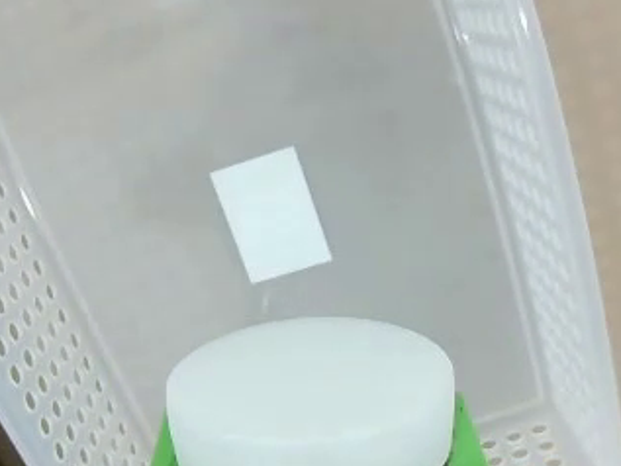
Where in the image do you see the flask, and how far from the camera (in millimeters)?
(302,408), 119 millimeters

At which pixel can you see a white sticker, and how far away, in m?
(271, 216), 0.283 m

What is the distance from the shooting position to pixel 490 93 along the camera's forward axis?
0.27 m

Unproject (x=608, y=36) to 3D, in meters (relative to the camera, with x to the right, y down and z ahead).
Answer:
(0.118, -0.080, 0.259)

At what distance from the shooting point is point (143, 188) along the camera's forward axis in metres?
0.28

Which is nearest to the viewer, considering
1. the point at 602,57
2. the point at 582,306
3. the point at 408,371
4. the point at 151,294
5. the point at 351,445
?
the point at 351,445

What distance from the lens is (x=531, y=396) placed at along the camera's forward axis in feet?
1.02

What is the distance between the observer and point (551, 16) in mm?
257

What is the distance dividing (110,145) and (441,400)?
0.19 meters

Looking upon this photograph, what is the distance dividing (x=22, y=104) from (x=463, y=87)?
174 millimetres

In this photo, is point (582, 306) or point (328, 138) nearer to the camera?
point (582, 306)

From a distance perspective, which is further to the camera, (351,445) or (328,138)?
(328,138)

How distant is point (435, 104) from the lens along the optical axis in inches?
10.59

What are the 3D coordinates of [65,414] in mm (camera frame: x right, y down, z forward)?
(-96, 70, 260)

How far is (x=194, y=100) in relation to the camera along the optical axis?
26.8 cm

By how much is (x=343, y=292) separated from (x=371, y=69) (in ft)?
0.30

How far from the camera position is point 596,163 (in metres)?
0.28

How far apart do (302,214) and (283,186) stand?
0.01 metres

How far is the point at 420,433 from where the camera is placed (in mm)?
116
